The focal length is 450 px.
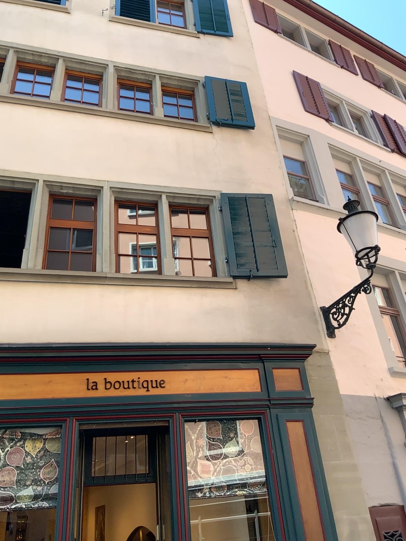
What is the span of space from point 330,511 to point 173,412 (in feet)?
5.90

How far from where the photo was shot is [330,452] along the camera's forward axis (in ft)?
15.8

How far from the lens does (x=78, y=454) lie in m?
4.29

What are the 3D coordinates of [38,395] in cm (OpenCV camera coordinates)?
(-162, 123, 442)

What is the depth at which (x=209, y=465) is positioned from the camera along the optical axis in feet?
15.1

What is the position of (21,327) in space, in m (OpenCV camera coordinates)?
(-1.90, 0.61, 4.72)

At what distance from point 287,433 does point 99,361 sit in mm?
2097

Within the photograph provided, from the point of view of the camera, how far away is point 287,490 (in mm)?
4434

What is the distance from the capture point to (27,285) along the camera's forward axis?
16.3ft

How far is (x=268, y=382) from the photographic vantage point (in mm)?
4973

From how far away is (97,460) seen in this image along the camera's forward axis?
4.41m

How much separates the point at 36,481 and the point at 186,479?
4.57 feet

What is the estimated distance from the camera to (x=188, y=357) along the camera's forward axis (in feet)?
16.3

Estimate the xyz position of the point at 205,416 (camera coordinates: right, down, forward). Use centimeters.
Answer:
(1, 154, 473)

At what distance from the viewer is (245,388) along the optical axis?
4938 millimetres
